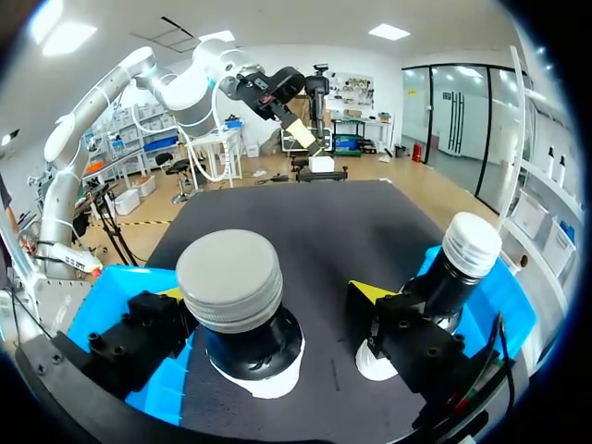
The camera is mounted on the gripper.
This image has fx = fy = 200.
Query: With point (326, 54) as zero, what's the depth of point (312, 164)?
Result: -59 centimeters.
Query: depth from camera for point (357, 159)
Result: 342 centimeters.
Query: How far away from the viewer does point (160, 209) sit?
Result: 208 centimeters.
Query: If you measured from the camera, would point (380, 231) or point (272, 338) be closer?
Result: Point (272, 338).
